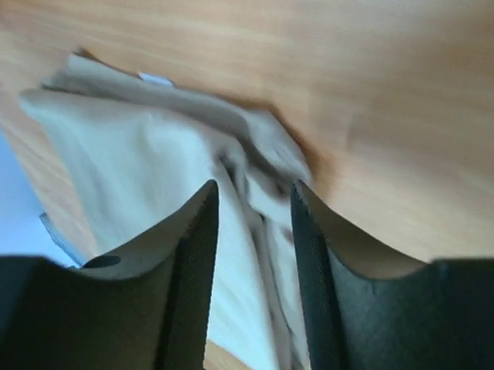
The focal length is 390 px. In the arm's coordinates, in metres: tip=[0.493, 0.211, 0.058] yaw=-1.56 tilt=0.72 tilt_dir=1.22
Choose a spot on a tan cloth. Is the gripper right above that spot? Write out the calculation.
Tan cloth: at (139, 144)
Going straight down, the gripper lands at: (298, 151)
Gap right in the image ≈ -0.095 m
Gap up in the image ≈ -0.031 m
Image right, in the arm's axes = (cos(yaw), sin(yaw)) = (cos(-1.56), sin(-1.56)) = (0.011, -1.000)
Image up, in the arm's axes = (-sin(yaw), cos(yaw)) = (1.000, 0.011)
Move = gap right * image right + gap up * image up = -0.095 * (0.011, -1.000) + (-0.031) * (1.000, 0.011) = (-0.032, 0.095) m
Goal = tip + move = (0.493, 0.211) + (-0.032, 0.095) = (0.461, 0.306) m
Distance to move = sqrt((-0.032)^2 + 0.095^2) = 0.100 m
Lined up (within 0.02 m)? 0.100 >= 0.02, so no
